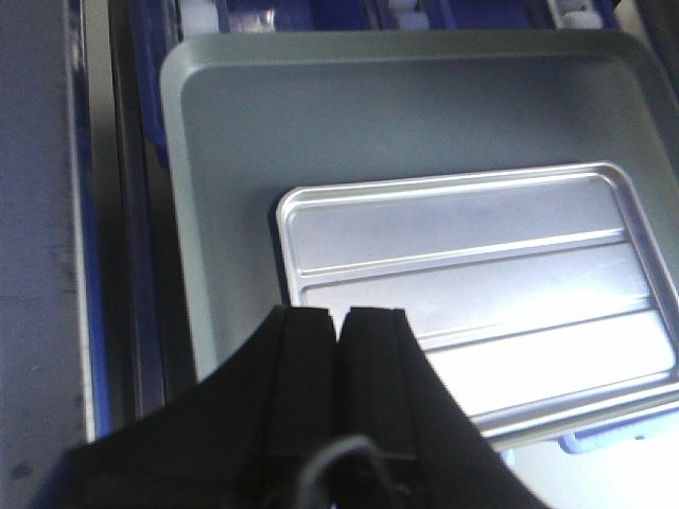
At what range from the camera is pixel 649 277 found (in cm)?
31.8

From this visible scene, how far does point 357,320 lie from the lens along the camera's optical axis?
3.98 inches

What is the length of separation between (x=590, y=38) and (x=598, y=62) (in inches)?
0.69

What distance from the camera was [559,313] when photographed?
295 mm

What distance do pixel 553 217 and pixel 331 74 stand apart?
0.160 meters

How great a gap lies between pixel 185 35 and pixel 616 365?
30.9 centimetres

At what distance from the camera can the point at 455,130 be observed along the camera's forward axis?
0.324 meters

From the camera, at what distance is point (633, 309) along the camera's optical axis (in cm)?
30.6

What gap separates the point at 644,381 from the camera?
0.291m

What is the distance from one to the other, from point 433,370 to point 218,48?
25.9 centimetres

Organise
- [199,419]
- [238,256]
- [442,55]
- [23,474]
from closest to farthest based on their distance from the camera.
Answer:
[199,419]
[23,474]
[238,256]
[442,55]

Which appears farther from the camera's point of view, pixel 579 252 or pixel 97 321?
pixel 579 252

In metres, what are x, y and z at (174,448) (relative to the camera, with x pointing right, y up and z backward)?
(-0.018, -0.026, -0.063)

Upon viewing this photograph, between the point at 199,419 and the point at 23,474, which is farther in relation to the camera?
the point at 23,474

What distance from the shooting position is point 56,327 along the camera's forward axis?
216 mm

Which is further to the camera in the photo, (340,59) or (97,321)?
(340,59)

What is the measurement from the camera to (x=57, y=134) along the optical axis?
248 mm

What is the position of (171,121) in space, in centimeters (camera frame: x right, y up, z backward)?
(-8.5, 5.9, -28.0)

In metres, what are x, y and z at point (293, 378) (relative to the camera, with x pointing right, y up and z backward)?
(-0.006, -0.023, -0.084)

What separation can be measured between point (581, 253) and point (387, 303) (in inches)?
4.99

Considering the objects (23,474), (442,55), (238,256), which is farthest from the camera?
(442,55)

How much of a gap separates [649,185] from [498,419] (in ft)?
0.631

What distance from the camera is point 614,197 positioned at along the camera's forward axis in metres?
0.334
